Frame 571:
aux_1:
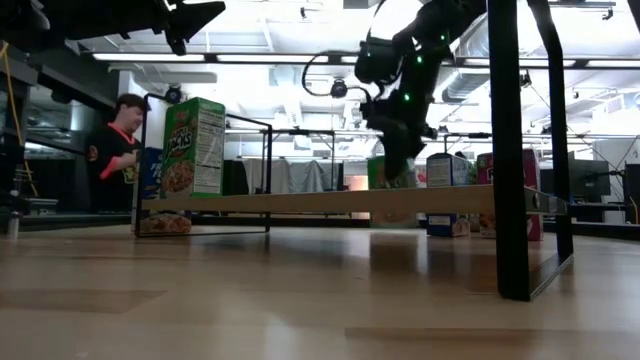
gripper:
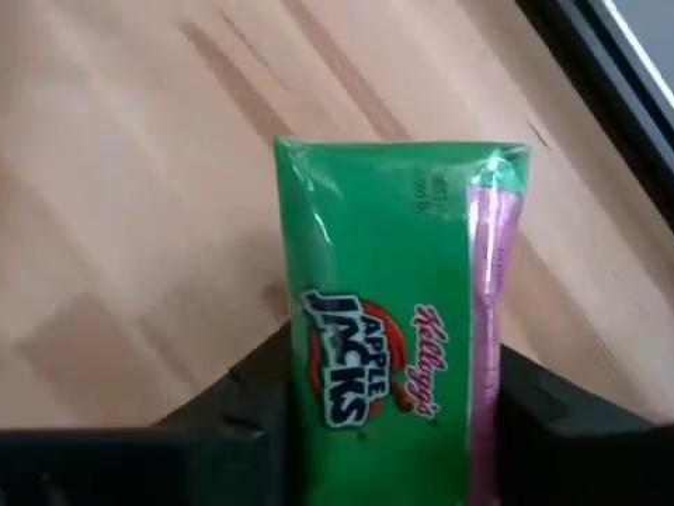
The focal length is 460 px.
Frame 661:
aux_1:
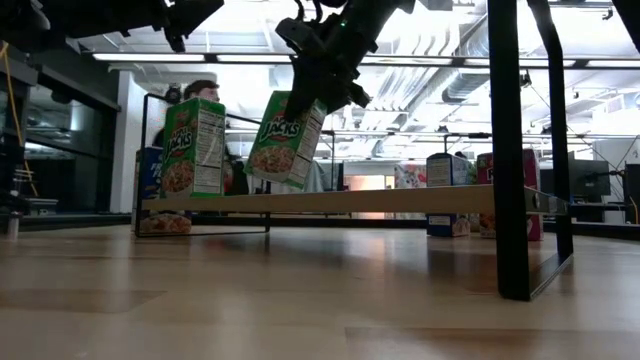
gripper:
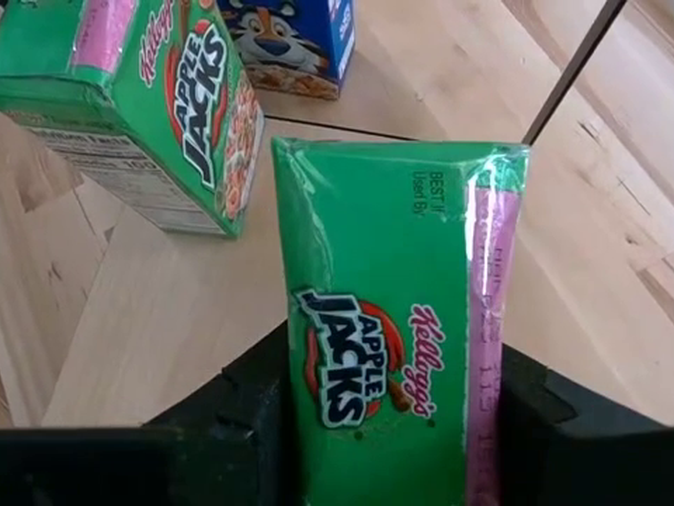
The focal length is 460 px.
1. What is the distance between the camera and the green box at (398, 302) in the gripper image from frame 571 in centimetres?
6.9
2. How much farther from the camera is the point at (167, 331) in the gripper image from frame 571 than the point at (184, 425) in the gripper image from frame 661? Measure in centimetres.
13.9
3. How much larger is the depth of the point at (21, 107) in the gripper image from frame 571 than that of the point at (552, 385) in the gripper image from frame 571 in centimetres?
11.9
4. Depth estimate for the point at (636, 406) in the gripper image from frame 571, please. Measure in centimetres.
23.0
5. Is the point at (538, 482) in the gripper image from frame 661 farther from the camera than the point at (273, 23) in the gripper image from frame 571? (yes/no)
no
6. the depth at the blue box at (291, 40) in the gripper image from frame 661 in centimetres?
25.8
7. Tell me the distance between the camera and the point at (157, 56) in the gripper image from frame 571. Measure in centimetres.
19.7
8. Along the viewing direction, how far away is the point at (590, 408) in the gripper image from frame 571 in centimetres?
6.2
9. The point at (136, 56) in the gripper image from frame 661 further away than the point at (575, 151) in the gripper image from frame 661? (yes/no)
no
